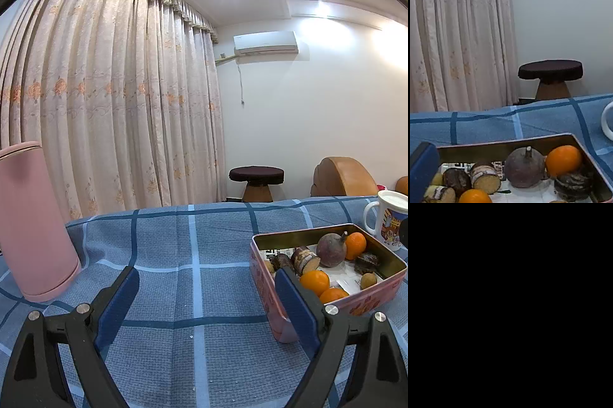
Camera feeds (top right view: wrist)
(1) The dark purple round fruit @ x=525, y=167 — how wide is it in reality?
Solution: 5.1 cm
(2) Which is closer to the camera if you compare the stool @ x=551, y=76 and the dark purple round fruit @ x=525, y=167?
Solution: the dark purple round fruit
